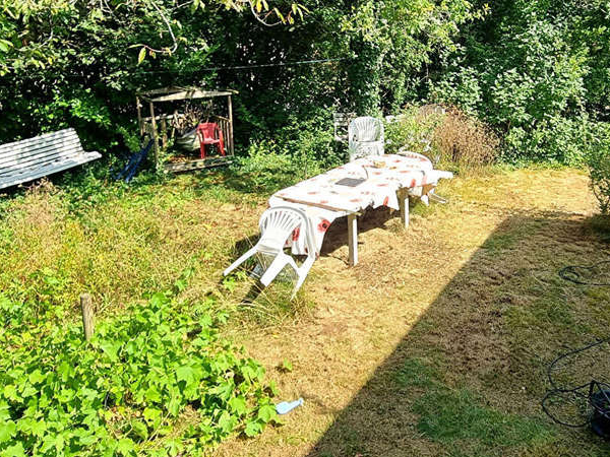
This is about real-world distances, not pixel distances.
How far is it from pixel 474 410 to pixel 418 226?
3056mm

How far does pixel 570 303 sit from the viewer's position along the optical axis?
4.25 m

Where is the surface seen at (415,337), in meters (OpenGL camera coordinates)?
(0.86, -0.83, -4.00)

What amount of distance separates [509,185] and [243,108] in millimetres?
4579

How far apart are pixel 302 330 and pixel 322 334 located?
171mm

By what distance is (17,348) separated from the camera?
3.38 m

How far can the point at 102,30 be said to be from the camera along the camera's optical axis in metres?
7.97

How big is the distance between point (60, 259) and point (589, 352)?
429 cm

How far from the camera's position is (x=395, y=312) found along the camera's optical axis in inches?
172

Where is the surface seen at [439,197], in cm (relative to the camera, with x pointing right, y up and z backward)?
(182, 42, -682)

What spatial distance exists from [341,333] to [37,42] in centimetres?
637

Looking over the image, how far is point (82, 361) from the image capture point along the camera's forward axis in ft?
9.54

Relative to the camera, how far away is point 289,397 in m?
3.50

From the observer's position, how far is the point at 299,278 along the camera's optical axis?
176 inches

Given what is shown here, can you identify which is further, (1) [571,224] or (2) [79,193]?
(2) [79,193]

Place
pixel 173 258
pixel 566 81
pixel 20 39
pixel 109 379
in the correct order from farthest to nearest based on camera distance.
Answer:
pixel 566 81, pixel 20 39, pixel 173 258, pixel 109 379

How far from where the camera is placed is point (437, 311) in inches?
171

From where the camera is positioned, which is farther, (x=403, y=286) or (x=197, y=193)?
(x=197, y=193)

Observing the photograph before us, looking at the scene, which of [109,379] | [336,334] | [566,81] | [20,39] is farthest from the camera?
[566,81]

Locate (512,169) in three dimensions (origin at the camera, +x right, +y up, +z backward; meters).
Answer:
(3.40, 0.97, -8.16)

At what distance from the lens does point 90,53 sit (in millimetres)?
8040

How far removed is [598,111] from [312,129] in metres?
5.30

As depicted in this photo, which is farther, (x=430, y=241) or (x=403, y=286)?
(x=430, y=241)
